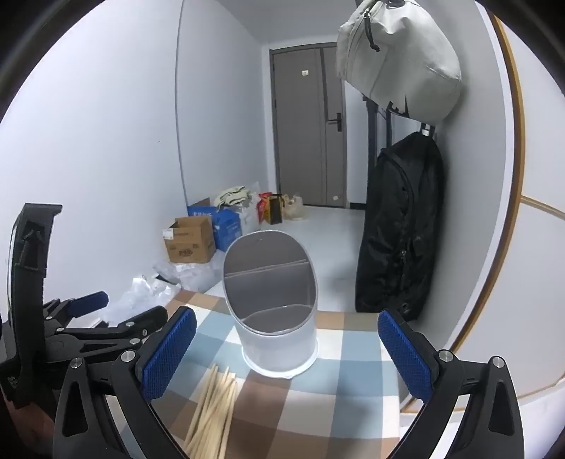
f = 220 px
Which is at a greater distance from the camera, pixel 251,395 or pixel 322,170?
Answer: pixel 322,170
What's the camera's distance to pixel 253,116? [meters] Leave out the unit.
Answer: 1.99
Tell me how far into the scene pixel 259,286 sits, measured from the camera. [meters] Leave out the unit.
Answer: 0.27
